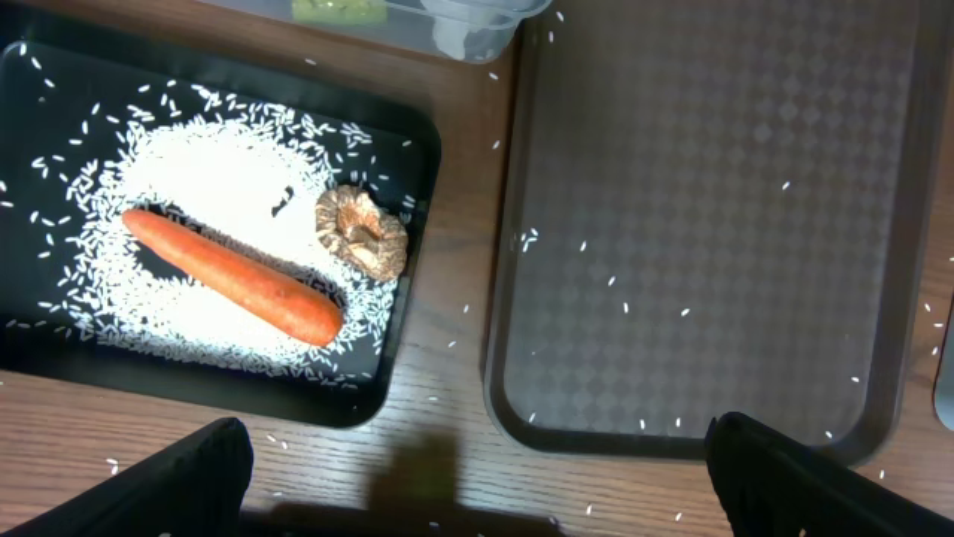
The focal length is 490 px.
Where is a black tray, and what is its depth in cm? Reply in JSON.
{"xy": [100, 60], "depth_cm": 28.1}
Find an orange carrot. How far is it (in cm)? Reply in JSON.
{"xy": [270, 293], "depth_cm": 27.5}
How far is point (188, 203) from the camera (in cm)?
29.0
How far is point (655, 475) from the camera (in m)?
0.34
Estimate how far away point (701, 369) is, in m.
0.33
